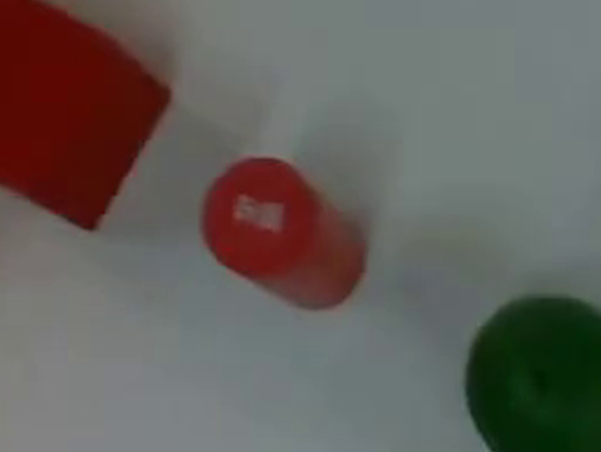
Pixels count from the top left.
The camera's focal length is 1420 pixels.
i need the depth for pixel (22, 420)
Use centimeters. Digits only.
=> 40.1
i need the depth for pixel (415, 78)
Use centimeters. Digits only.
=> 39.6
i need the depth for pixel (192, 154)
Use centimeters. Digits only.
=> 40.6
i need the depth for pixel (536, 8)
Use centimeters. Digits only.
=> 39.2
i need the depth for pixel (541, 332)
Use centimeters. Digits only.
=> 33.6
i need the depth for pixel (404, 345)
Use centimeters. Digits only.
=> 38.0
